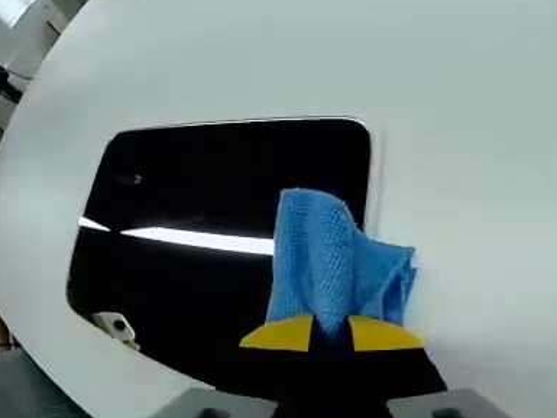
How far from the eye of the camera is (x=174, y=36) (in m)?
0.278

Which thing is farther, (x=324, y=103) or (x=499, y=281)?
(x=324, y=103)

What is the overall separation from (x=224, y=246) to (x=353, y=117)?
102mm

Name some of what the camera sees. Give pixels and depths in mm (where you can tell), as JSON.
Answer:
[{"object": "blue cleaning cloth", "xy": [333, 263], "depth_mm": 108}, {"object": "flat rectangular mirror", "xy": [197, 249]}]

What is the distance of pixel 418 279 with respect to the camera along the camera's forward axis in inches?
4.93

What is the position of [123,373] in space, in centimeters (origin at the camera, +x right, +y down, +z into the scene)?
(-10.6, 11.2, 16.4)

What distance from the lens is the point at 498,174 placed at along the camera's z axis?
0.125 m

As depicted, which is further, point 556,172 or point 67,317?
point 67,317

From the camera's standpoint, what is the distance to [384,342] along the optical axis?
0.275 ft

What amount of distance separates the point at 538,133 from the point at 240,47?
229mm

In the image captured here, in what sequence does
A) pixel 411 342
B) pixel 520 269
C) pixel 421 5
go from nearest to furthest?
pixel 411 342, pixel 520 269, pixel 421 5

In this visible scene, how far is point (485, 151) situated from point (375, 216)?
71mm

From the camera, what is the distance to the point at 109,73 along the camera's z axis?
0.309 metres

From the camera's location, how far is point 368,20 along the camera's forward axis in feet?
0.626

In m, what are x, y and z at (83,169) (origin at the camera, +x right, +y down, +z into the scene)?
(-0.192, -0.033, 0.251)

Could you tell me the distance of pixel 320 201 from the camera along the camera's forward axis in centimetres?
12.0

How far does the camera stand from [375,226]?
0.140 metres

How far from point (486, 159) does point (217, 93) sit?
0.186 m
